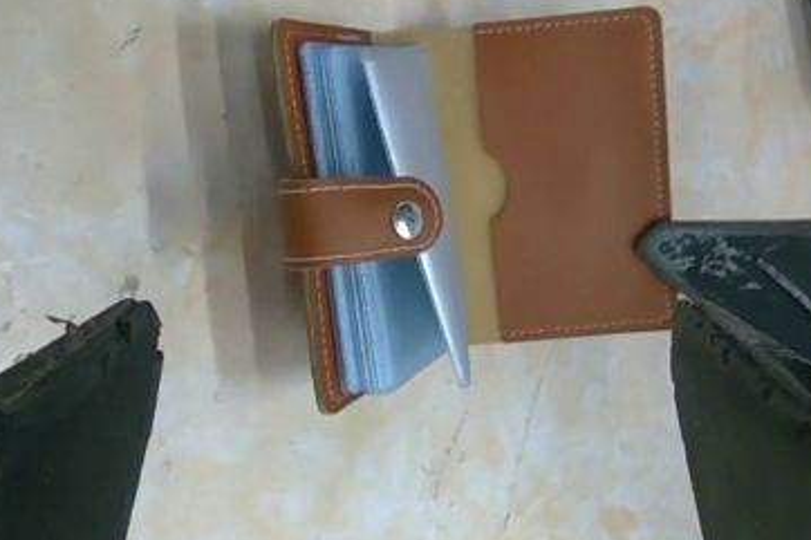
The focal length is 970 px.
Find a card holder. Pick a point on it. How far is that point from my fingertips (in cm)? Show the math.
Where the fingertips would meet: at (412, 325), depth ≈ 14.9 cm
Card holder: at (552, 81), depth ≈ 30.2 cm
Forward = object depth - fingertip depth = 30.2 - 14.9 = 15.3 cm
Right of the fingertips ≈ 4.4 cm
Down from the fingertips ≈ -5.6 cm
Straight-line distance = √(forward² + right² + down²) = √(15.3² + 4.4² + (-5.6)²) = 16.9 cm
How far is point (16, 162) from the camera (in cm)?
22.8
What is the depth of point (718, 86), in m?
0.464
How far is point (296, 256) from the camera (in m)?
0.241
